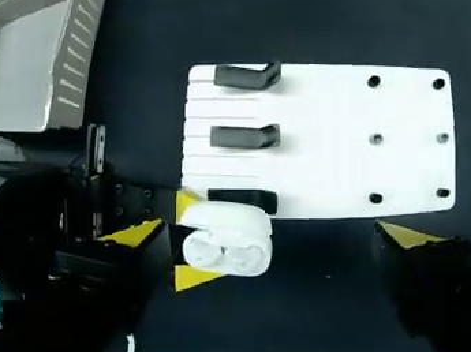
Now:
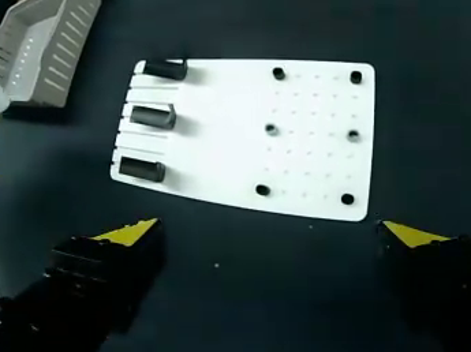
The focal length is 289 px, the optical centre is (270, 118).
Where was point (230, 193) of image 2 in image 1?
[343, 206]
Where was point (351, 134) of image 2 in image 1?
[443, 137]
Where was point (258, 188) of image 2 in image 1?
[371, 197]
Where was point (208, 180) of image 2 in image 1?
[317, 198]
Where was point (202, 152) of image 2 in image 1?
[306, 169]
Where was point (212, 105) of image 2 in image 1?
[304, 117]
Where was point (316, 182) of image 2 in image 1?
[418, 182]
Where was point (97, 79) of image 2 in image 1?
[129, 89]
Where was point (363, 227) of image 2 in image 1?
[454, 214]
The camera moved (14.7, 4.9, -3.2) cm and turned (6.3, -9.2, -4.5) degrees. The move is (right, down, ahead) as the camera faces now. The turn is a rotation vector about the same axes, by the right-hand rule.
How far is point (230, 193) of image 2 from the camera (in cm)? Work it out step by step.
Same point in image 1: (343, 206)
Lens distortion: too large to triangulate
Estimated depth ≈ 28.0 cm
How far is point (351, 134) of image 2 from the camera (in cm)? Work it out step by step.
Same point in image 1: (443, 137)
Lens distortion: too large to triangulate
Estimated depth ≈ 26.6 cm
